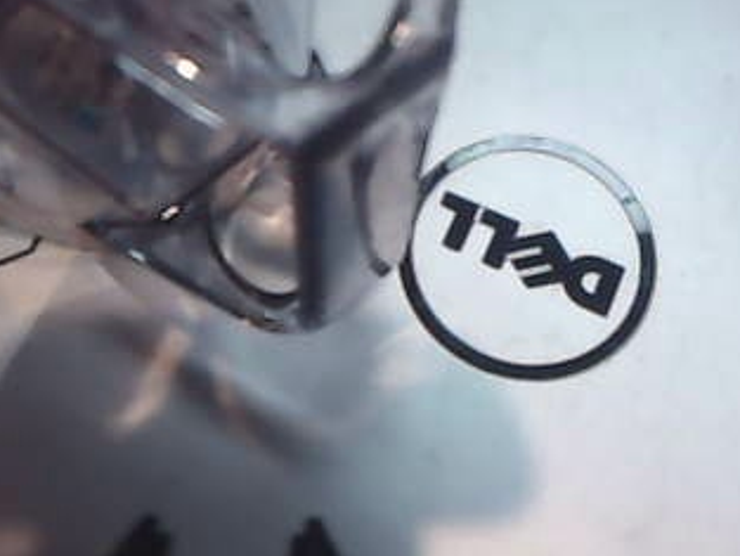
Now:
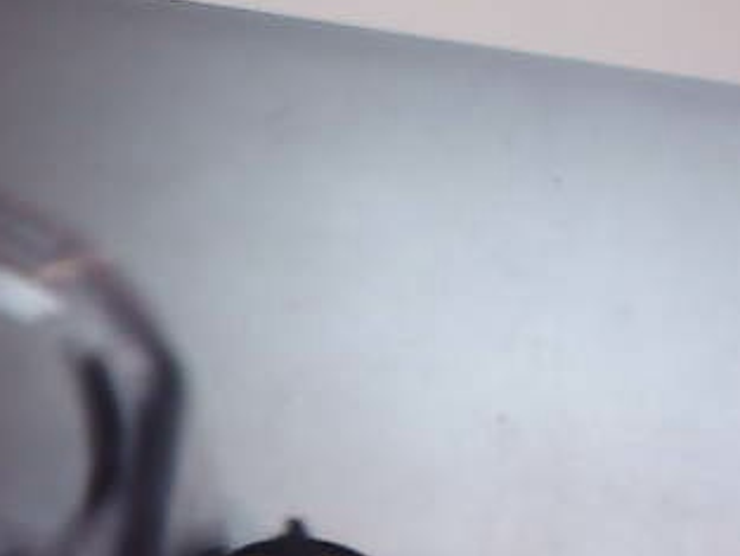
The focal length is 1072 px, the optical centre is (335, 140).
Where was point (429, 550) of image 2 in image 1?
[647, 168]
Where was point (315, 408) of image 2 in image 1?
[562, 46]
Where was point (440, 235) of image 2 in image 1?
out of view
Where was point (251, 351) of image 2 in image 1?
out of view
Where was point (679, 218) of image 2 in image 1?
out of view
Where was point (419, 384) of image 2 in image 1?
[654, 42]
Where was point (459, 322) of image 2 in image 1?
out of view
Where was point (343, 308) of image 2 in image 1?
out of view
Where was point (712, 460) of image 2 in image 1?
out of view
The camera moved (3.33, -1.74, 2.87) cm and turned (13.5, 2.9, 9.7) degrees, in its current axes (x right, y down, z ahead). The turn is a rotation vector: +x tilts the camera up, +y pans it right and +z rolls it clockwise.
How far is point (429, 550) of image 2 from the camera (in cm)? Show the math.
In image 1: (647, 168)
Lens distortion: small
With the camera's turn undone = (647, 168) rotated by (-13.5, -2.9, -9.7) degrees = (619, 374)
Parallax in x = 619 - 429 = 190 px
Pixels from centre = 619 - 335 = 284 px
Depth = (focal length * move right - pixels from centre * move ahead) / parallax = (1072 * 3.33 - 284 * 2.87) / 190 = (3569.76 - 815.08) / 190 = 2754.68 / 190 = 14.5 cm
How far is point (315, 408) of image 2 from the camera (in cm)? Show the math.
In image 1: (562, 46)
Lens distortion: small
With the camera's turn undone = (562, 46) rotated by (-13.5, -2.9, -9.7) degrees = (509, 266)
Parallax in x = 509 - 315 = 194 px
Pixels from centre = 509 - 335 = 174 px
Depth = (focal length * move right - pixels from centre * move ahead) / parallax = (1072 * 3.33 - 174 * 2.87) / 194 = (3569.76 - 499.38) / 194 = 3070.38 / 194 = 15.8 cm
